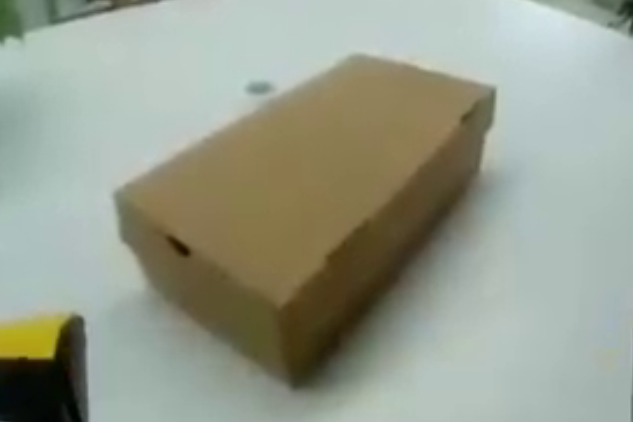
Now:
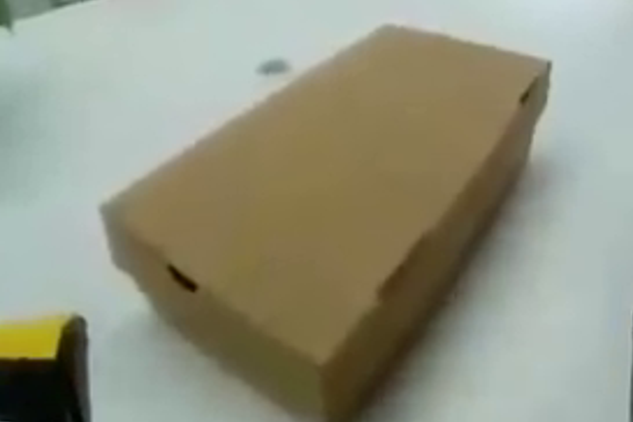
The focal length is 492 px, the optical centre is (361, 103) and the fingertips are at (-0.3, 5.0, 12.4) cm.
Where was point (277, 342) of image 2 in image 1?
[247, 289]
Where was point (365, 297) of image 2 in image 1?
[317, 261]
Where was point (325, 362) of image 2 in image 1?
[283, 307]
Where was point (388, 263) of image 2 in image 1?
[336, 238]
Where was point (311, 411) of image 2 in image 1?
[275, 359]
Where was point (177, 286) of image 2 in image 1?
[173, 253]
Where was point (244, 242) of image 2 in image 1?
[227, 220]
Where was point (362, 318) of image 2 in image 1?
[315, 275]
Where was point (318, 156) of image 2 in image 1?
[289, 159]
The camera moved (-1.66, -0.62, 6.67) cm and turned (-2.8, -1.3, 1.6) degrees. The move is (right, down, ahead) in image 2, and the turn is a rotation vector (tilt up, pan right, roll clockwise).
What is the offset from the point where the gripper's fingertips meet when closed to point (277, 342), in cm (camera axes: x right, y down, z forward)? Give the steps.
Match in image 1: (247, 289)
Lens distortion: large, but it has little effect on this depth
Corrected for the turn = (247, 289) rotated by (2.8, 1.3, -1.6) degrees = (265, 264)
Disparity in y = 264 − 342 = -78 px
Pixels from centre = 264 − 103 = 161 px
Depth = (focal length × move down − pixels from centre × move ahead) ÷ disparity = (492 × (-0.62) − 161 × 6.67) ÷ (-78) = (-305.04 − 1073.87) ÷ (-78) = -1378.91 ÷ (-78) = 17.7 cm
Right of the camera ≈ -3.4 cm
Down from the camera ≈ 9.5 cm
From the fingertips = (right, down, depth) − fingertips = (-3.4, 9.5, 17.7) − (-0.3, 5.0, 12.4) = (-3.1, 4.5, 5.3) cm
Between the fingers? no
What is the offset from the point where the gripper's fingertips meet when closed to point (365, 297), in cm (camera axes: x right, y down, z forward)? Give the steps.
Match in image 1: (317, 261)
Lens distortion: small
Corrected for the turn = (317, 261) rotated by (2.8, 1.3, -1.6) degrees = (333, 236)
Disparity in y = 236 − 297 = -61 px
Pixels from centre = 236 − 103 = 133 px
Depth = (focal length × move down − pixels from centre × move ahead) ÷ disparity = (492 × (-0.62) − 133 × 6.67) ÷ (-61) = (-305.04 − 887.11) ÷ (-61) = -1192.15 ÷ (-61) = 19.5 cm
Right of the camera ≈ 0.1 cm
Down from the camera ≈ 8.2 cm
From the fingertips = (right, down, depth) − fingertips = (0.1, 8.2, 19.5) − (-0.3, 5.0, 12.4) = (0.4, 3.2, 7.1) cm
Between the fingers? no
